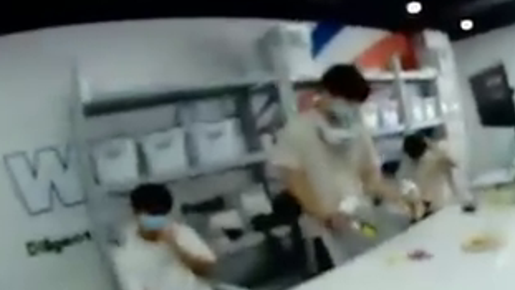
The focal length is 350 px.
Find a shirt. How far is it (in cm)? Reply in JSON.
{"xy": [333, 168], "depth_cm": 166.0}
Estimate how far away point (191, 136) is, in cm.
228.7
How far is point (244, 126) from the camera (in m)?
3.200
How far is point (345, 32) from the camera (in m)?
4.231
